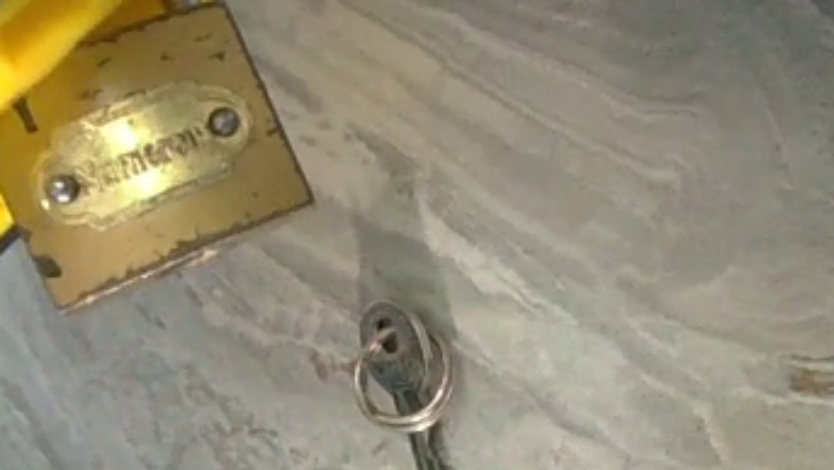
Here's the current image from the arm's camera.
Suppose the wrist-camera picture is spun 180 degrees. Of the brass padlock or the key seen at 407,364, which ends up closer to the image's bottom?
The brass padlock
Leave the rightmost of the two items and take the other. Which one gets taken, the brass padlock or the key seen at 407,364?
The brass padlock
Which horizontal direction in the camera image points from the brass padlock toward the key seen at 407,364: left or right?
Right
